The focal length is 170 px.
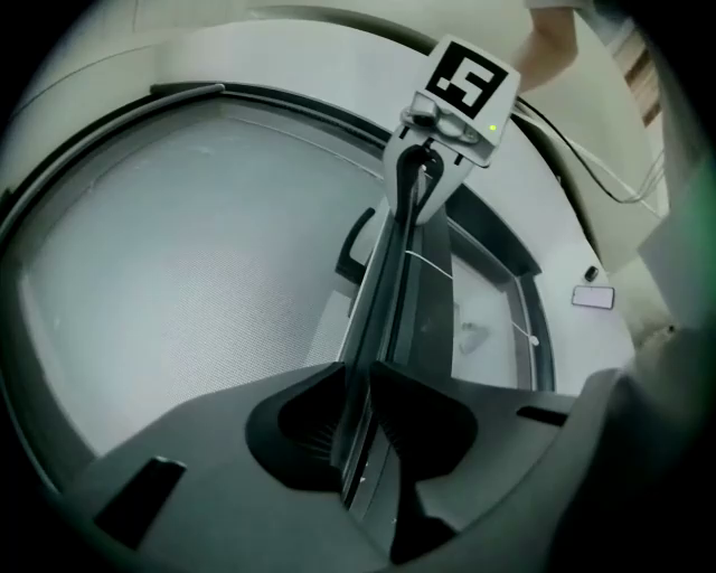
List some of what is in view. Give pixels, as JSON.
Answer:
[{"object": "bar", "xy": [387, 279]}]

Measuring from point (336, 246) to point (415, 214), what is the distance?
0.14 metres

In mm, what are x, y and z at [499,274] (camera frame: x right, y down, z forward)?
(628, -42, 626)

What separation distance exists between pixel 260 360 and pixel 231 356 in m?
0.03

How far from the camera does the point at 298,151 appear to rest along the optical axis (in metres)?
0.37

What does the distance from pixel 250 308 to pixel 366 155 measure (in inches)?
18.89

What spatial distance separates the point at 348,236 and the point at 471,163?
18.1 centimetres

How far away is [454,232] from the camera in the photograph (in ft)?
1.84

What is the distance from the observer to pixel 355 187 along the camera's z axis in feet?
1.25

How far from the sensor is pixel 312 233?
0.884ft

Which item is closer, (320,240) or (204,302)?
(204,302)

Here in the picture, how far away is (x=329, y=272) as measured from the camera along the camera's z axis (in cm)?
24.9

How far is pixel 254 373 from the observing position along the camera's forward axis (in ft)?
0.51

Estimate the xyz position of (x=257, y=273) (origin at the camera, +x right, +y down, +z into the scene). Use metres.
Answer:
(-0.134, -0.014, 0.206)

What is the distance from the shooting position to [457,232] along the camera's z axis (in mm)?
560

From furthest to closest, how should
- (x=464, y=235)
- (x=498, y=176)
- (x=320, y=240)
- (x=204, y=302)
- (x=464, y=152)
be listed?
(x=464, y=235)
(x=498, y=176)
(x=320, y=240)
(x=204, y=302)
(x=464, y=152)

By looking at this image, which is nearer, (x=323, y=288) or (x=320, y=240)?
(x=323, y=288)

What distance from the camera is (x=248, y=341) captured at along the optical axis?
0.550 ft
